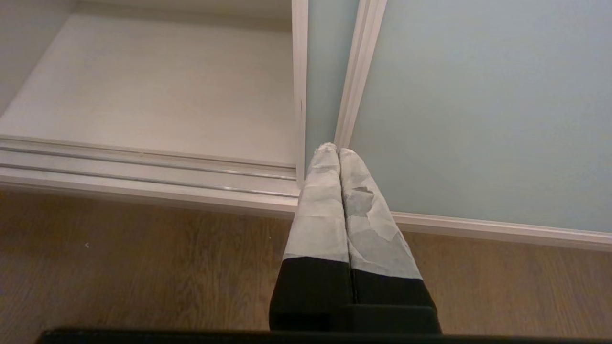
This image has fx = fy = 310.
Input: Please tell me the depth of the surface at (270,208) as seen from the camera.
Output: 68.8 cm
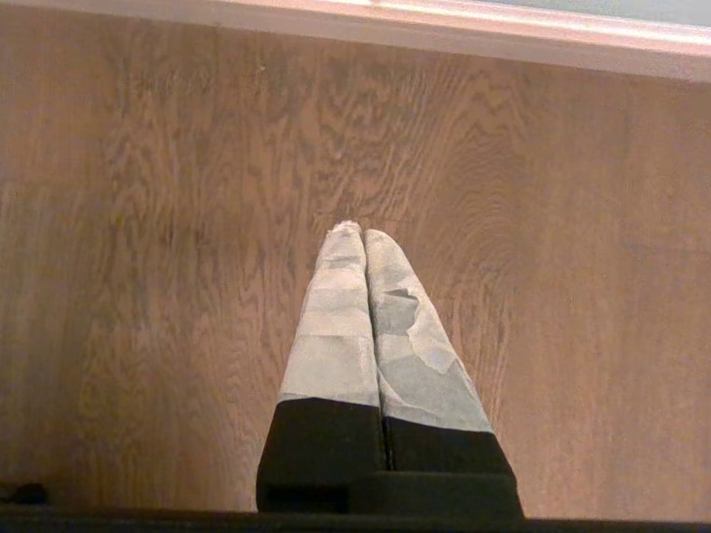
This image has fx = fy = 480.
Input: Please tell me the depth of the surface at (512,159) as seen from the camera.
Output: 63.5 cm
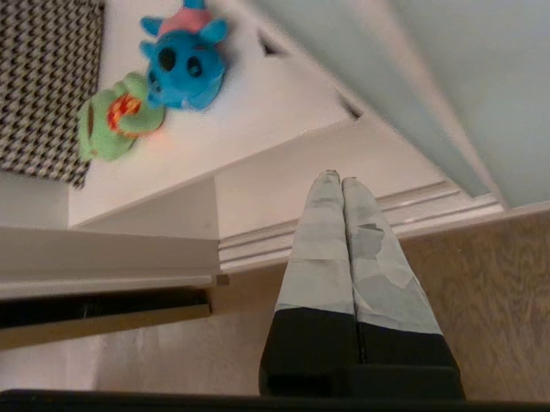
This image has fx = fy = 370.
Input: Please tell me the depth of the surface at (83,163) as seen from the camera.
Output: 78.9 cm
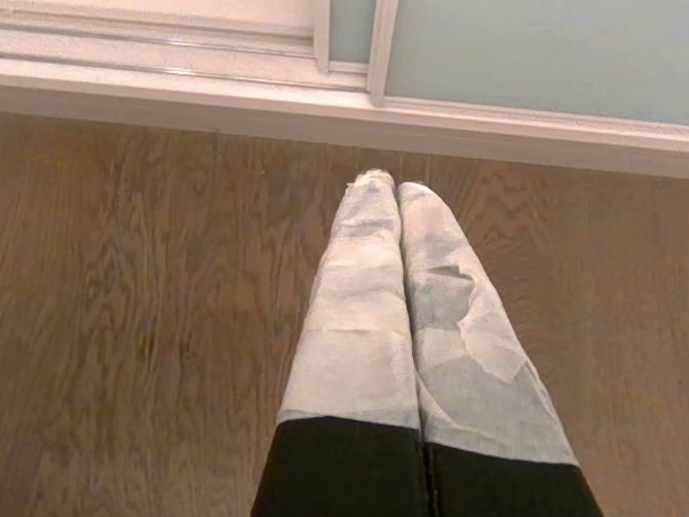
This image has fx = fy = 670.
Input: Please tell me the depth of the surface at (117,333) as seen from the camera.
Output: 71.4 cm
